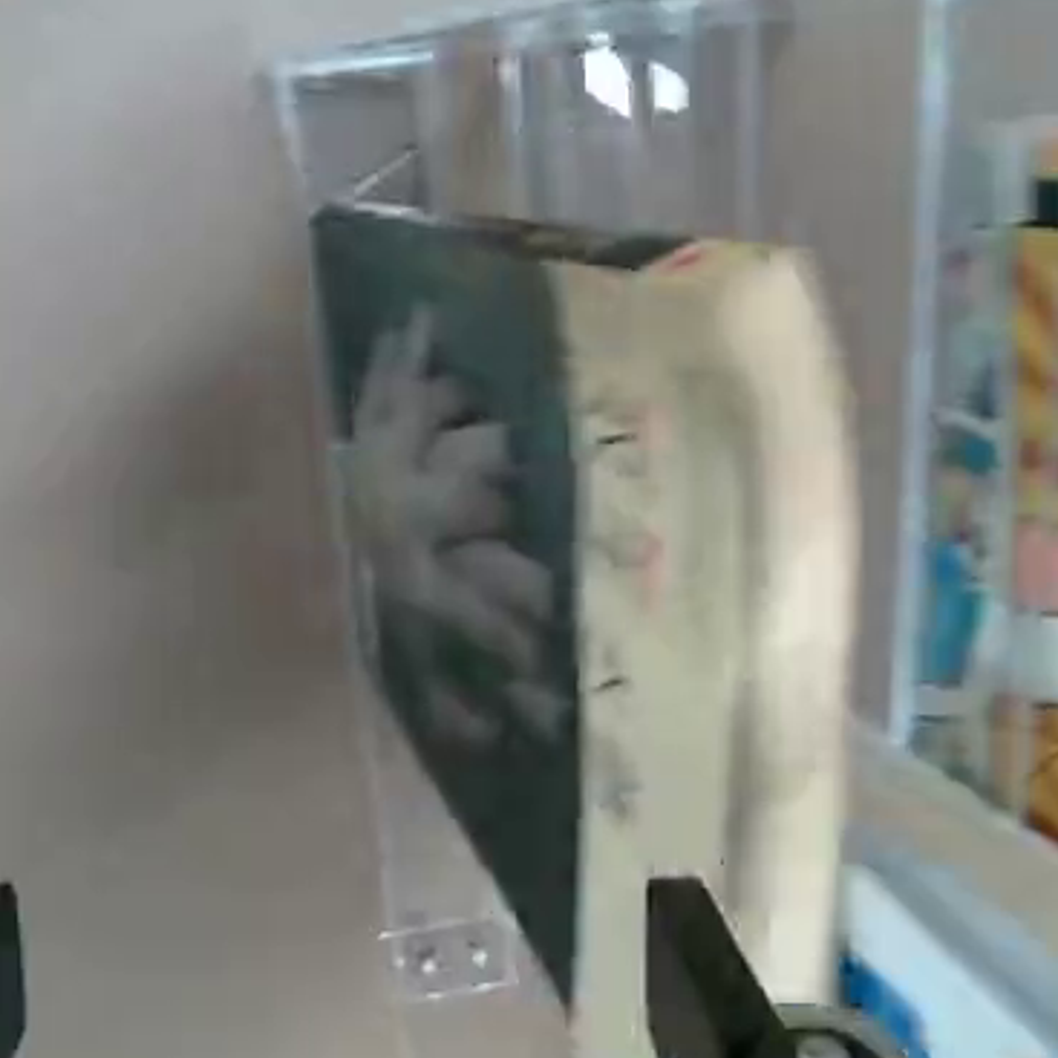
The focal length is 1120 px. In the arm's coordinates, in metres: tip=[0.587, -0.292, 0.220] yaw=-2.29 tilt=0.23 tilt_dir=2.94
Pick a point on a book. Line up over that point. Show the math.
Book: at (563, 644)
Spot straight below the gripper: (301, 466)
Error right in the image ≈ 0.045 m
Error up in the image ≈ 0.008 m, ignoring height (the point only appears below the landing spot because of the viewpoint)
Image right, in the arm's axes = (cos(yaw), sin(yaw)) = (cos(-2.29), sin(-2.29)) = (-0.659, -0.752)
Image up, in the arm's axes = (-sin(yaw), cos(yaw)) = (0.752, -0.659)
Move = error right × image right + error up × image up = 0.045 × (-0.659, -0.752) + 0.008 × (0.752, -0.659) = (-0.024, -0.039) m
Target = tip + move = (0.587, -0.292) + (-0.024, -0.039) = (0.563, -0.331) m
Distance to move = √((-0.024)² + (-0.039)²) = 0.046 m
Lined up to begin with (within 0.02 m)? 0.046 ≥ 0.02, so no
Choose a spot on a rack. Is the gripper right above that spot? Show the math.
Rack: at (635, 47)
Spot straight below the gripper: (301, 466)
Error right in the image ≈ 0.102 m
Error up in the image ≈ 0.124 m
Image right, in the arm's axes = (cos(yaw), sin(yaw)) = (cos(-2.29), sin(-2.29)) = (-0.659, -0.752)
Image up, in the arm's axes = (-sin(yaw), cos(yaw)) = (0.752, -0.659)
Move = error right × image right + error up × image up = 0.102 × (-0.659, -0.752) + 0.124 × (0.752, -0.659) = (0.026, -0.158) m
Target = tip + move = (0.587, -0.292) + (0.026, -0.158) = (0.613, -0.450) m
Distance to move = √(0.026² + (-0.158)²) = 0.160 m
Lined up (within 0.02 m)? 0.160 ≥ 0.02, so no
